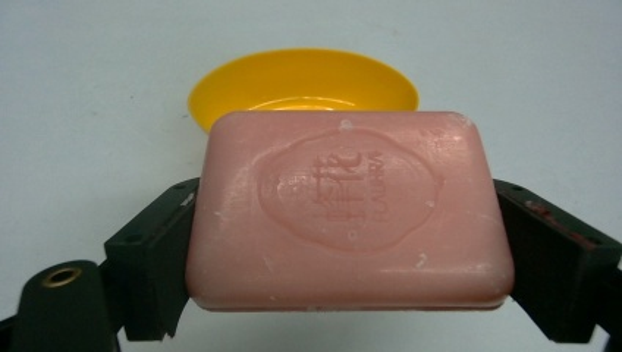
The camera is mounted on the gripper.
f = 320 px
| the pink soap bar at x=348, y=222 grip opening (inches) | 1.9 |
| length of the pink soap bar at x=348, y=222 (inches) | 2.8 |
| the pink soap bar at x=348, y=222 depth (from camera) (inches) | 2.8 |
